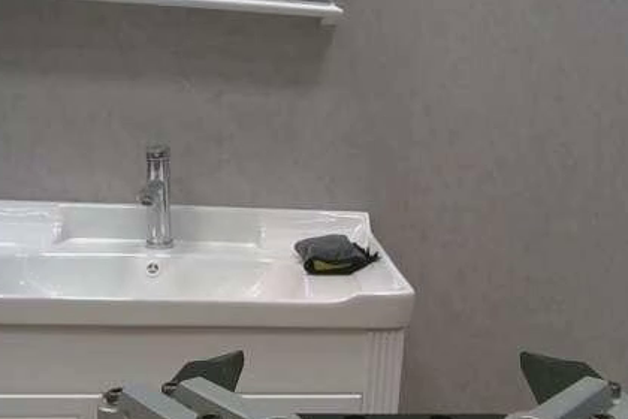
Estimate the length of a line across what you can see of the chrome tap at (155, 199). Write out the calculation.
Actual span ~ 18.8 cm
Edge pixels: (153, 145), (157, 247)
Span in the image = sqrt((157 - 153)**2 + (247 - 145)**2) = 102 px
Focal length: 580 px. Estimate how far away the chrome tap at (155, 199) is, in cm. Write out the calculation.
Depth = focal length * actual span / span in the image = 580 * 18.8 / 102 = 106.9 cm
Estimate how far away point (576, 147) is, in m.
1.207
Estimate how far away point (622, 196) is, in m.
1.240
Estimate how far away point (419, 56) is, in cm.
113.5
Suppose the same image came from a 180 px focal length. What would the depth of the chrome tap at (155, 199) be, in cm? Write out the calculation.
Depth = focal length * actual span / span in the image = 180 * 18.8 / 102 = 33.2 cm
